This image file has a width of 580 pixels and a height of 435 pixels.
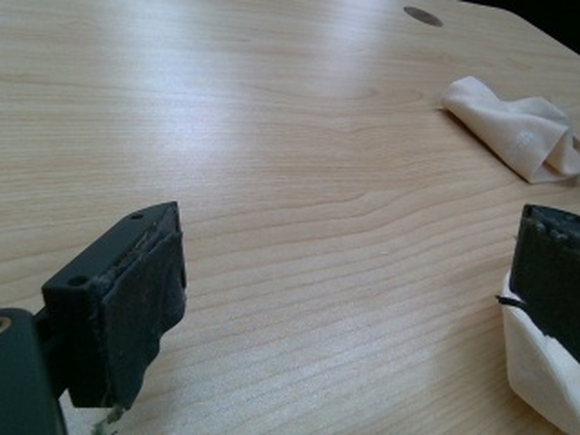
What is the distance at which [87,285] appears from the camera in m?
0.06

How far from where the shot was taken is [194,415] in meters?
0.11

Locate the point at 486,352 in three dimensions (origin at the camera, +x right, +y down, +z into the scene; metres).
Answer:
(0.074, 0.051, 0.144)

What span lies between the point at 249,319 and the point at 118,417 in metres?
0.04

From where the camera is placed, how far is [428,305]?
0.15m

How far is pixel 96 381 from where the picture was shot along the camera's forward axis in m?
0.07

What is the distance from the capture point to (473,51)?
0.40 metres

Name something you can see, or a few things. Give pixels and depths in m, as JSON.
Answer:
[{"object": "flat sock", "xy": [559, 388], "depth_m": 0.099}, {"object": "crumpled sock", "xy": [519, 135], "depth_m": 0.240}]

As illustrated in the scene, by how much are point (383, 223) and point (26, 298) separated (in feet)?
0.45

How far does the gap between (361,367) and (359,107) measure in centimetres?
17.0

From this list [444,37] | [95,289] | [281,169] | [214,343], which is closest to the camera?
[95,289]

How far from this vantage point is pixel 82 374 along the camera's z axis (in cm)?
6.6

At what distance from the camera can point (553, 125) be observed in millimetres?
235

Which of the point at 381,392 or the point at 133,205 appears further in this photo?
the point at 133,205

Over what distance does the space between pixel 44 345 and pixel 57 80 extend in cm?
16.8

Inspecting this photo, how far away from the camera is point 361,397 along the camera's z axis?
0.397 feet

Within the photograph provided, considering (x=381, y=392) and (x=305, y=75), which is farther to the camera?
(x=305, y=75)

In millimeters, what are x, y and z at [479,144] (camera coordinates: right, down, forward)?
(128, -49, 258)
